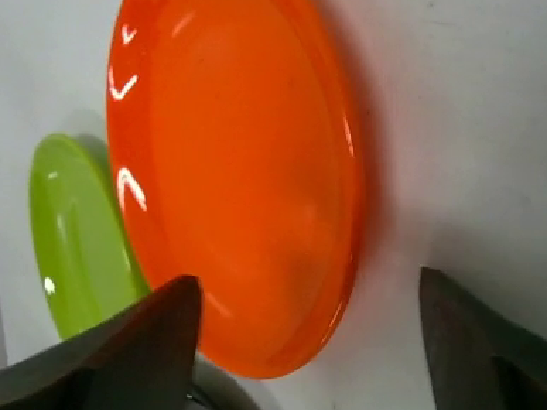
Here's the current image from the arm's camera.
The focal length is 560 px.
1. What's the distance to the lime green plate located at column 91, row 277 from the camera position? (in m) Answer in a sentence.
The lime green plate located at column 91, row 277 appears at a camera distance of 0.327 meters.
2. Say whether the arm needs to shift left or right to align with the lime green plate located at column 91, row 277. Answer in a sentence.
To line up with the lime green plate located at column 91, row 277, the gripper must shift left.
